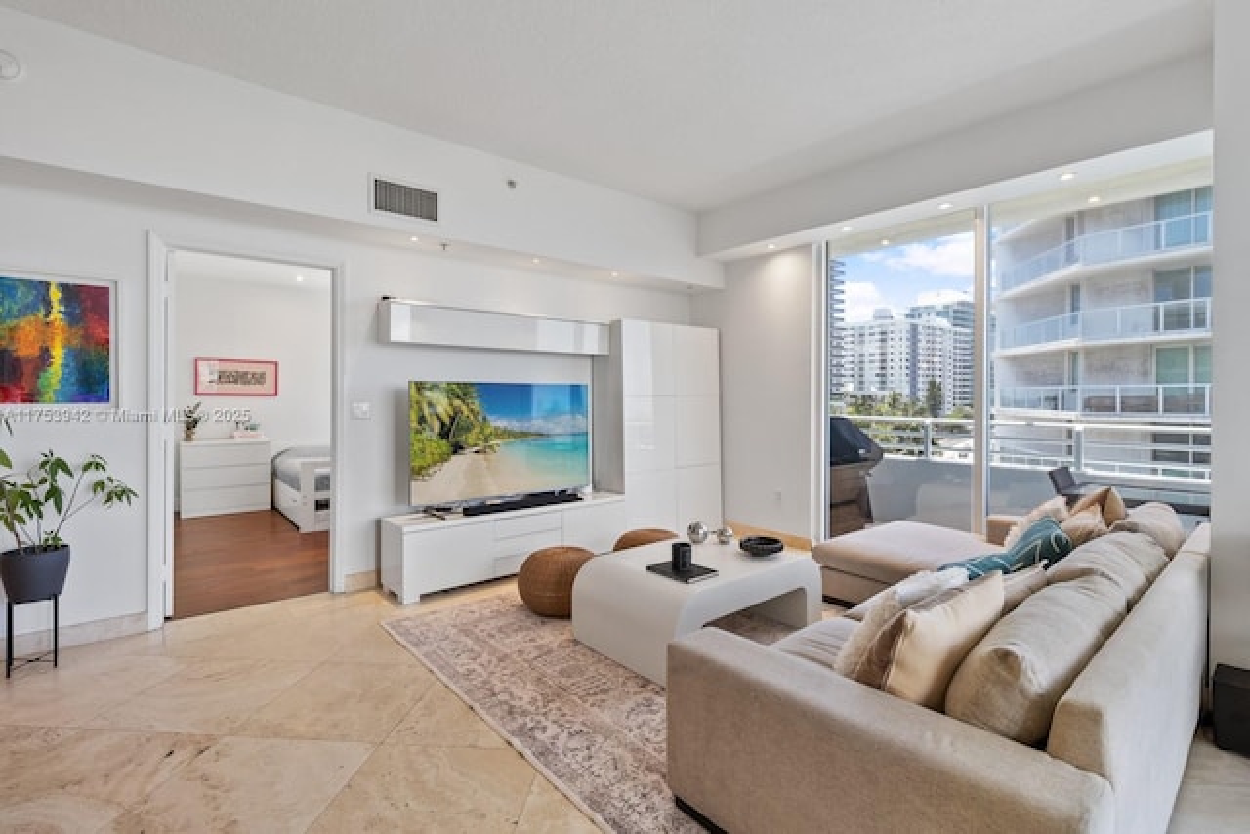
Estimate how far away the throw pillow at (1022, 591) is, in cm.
178.4
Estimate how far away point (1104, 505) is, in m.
2.799
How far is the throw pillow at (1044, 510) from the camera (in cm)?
298.2
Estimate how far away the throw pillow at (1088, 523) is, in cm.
246.1
